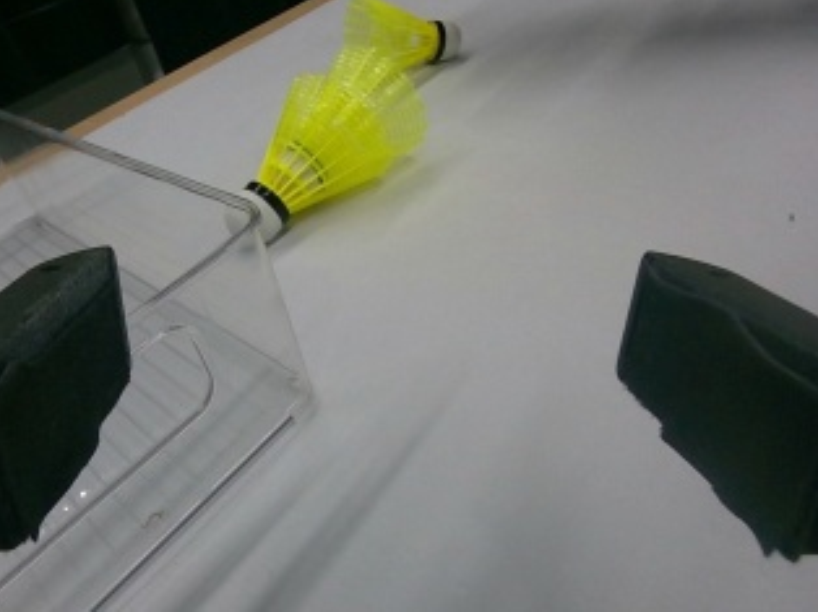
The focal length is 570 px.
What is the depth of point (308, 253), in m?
0.269
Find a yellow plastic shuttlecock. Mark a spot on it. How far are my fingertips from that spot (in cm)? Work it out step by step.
Where the fingertips would meet: at (383, 309), depth: about 11.2 cm
Yellow plastic shuttlecock: at (420, 42), depth: about 38.8 cm
Ahead = object depth - fingertip depth = 38.8 - 11.2 = 27.6 cm
Right of the fingertips: about 5.0 cm
Down from the fingertips: about -17.9 cm
Total distance = sqrt(ahead^2 + right^2 + down^2) = sqrt(27.6^2 + 5.0^2 + (-17.9)^2) = 33.3 cm
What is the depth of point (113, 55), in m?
1.755
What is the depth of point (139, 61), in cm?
180.0
